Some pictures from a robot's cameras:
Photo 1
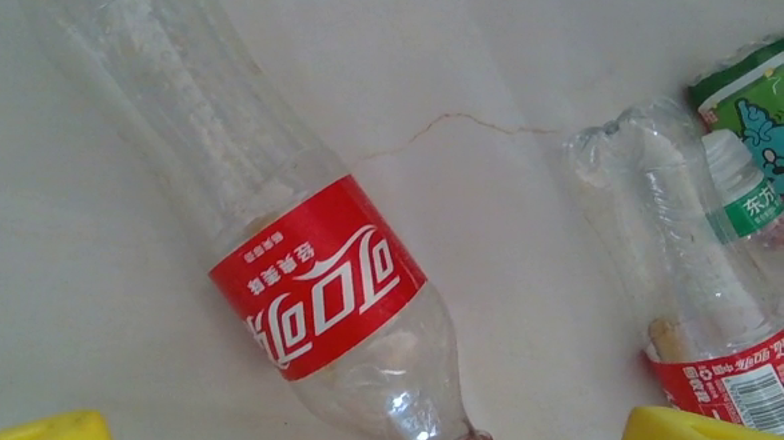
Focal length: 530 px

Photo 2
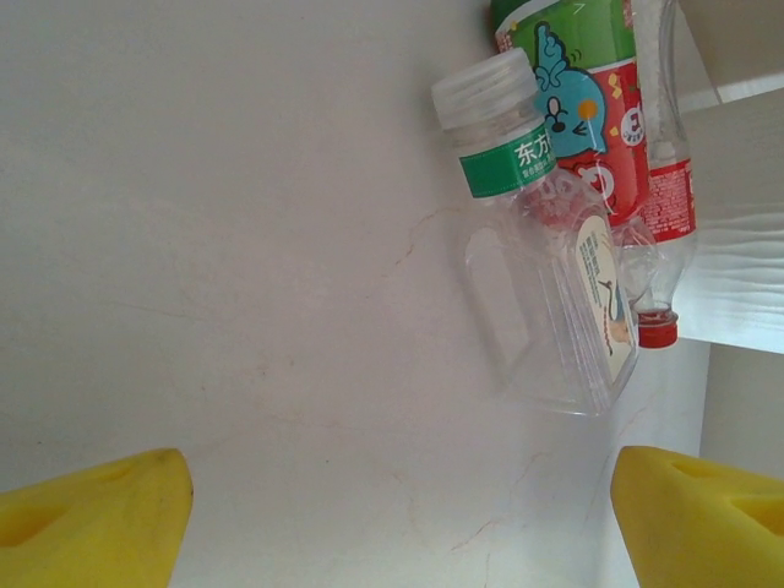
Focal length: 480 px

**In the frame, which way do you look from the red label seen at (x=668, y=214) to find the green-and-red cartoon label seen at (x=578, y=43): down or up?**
Up

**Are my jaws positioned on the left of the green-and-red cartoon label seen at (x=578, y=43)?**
Yep

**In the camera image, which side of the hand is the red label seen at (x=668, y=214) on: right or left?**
Right

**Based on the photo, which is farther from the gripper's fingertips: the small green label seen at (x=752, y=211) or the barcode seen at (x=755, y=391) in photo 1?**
The small green label

